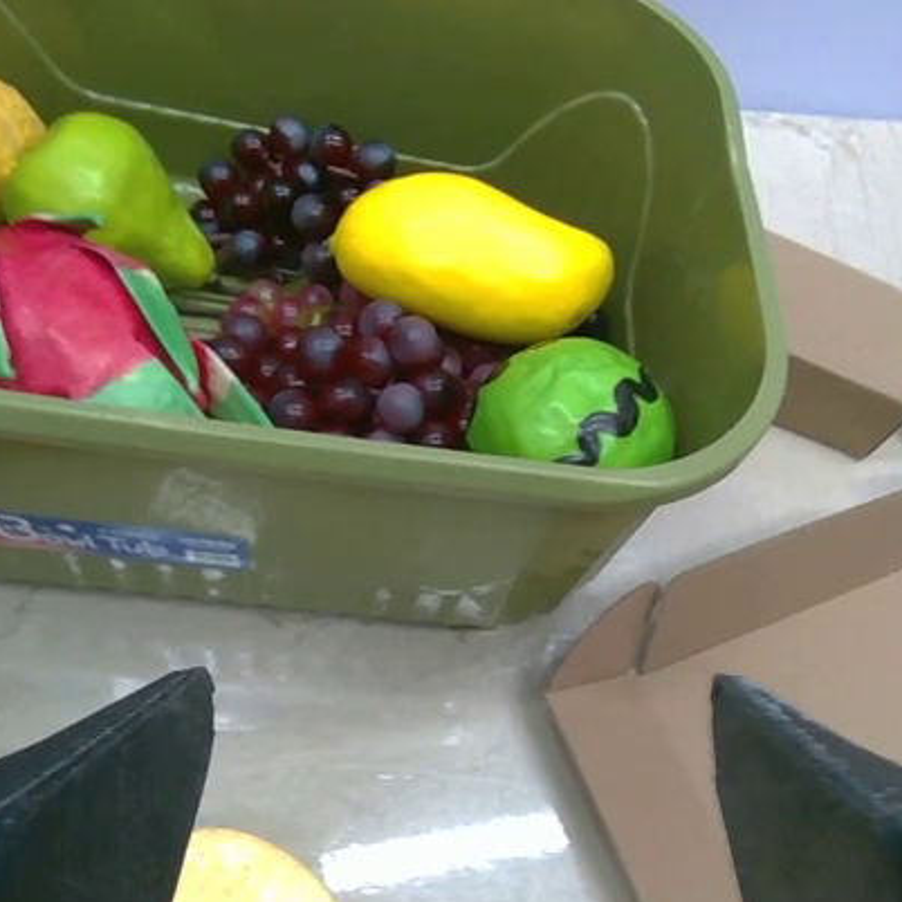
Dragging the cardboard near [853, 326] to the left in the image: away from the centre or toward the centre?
toward the centre
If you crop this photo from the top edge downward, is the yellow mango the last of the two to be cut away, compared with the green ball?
no
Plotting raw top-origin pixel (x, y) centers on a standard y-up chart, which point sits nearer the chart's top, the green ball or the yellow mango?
the green ball
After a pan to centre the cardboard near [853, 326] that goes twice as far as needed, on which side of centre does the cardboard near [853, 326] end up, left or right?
left
